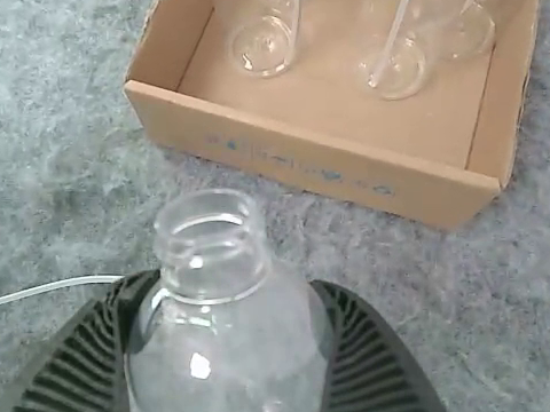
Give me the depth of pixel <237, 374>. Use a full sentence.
Relative to the camera, pixel <237, 374> sits at a depth of 10.7 cm.

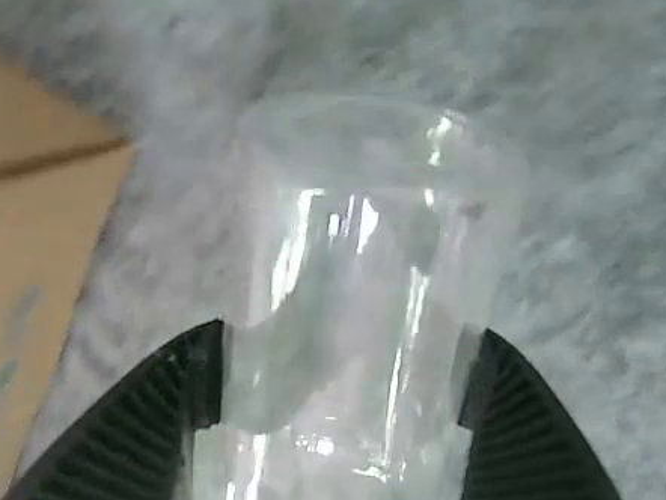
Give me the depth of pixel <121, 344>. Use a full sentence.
Relative to the camera, pixel <121, 344> sits at a depth of 19.7 cm.

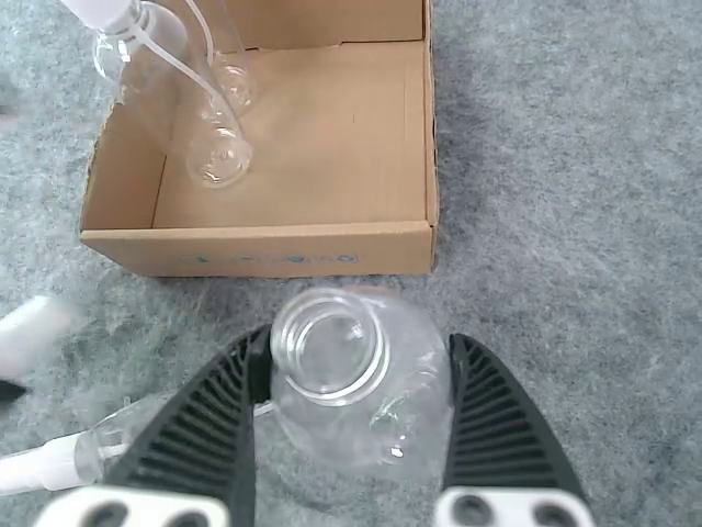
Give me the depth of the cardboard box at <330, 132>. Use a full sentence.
Relative to the camera, the cardboard box at <330, 132> sits at a depth of 36.7 cm.

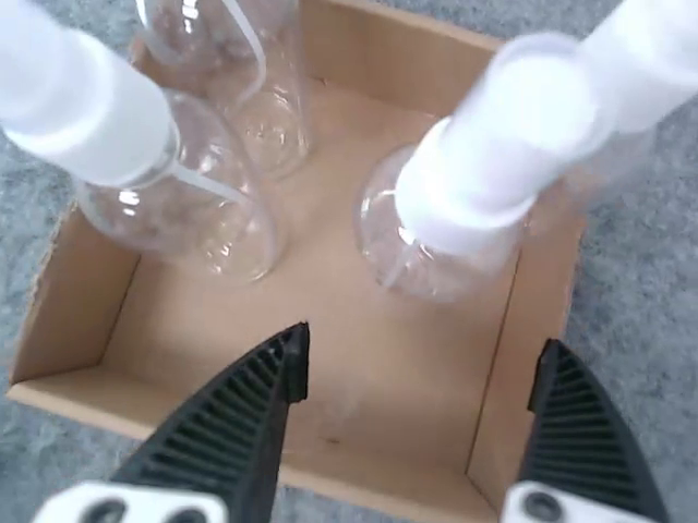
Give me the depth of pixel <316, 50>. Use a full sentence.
Relative to the camera, pixel <316, 50> sits at a depth of 20.4 cm.

